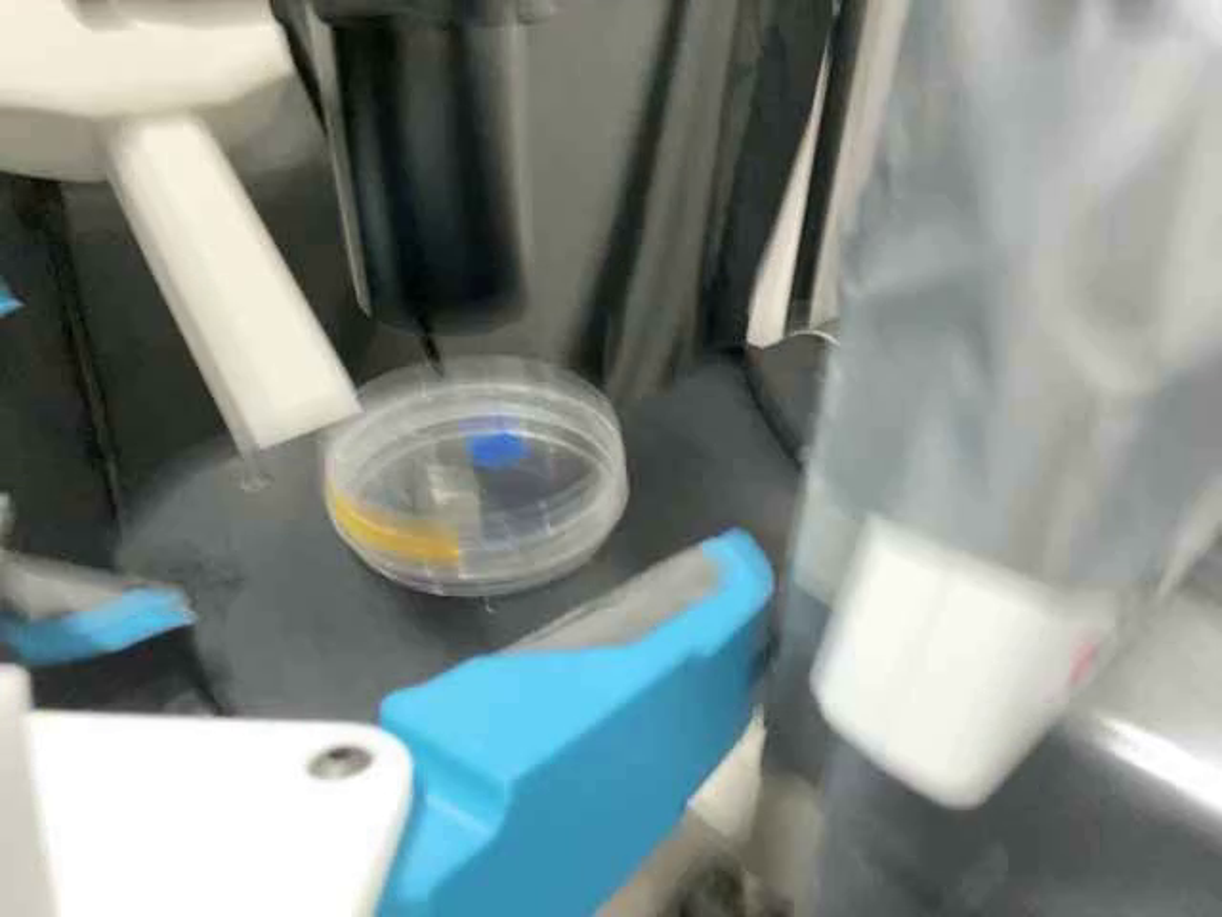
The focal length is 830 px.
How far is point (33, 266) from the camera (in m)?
0.688
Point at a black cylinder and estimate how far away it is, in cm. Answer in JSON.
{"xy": [424, 182], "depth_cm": 19.3}
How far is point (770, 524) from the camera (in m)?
0.269
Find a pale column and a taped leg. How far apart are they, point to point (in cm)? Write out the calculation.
Pale column: at (231, 287), depth ≈ 33.0 cm
Taped leg: at (1022, 325), depth ≈ 7.9 cm
Difference across the image ≈ 19.8 cm
Depth difference = 33.0 - 7.9 = 25.1 cm
Straight-line distance = √(difference across the image² + depth difference²) = √(19.8² + 25.1²) = 32.0 cm
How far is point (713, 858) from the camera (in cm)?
19.8
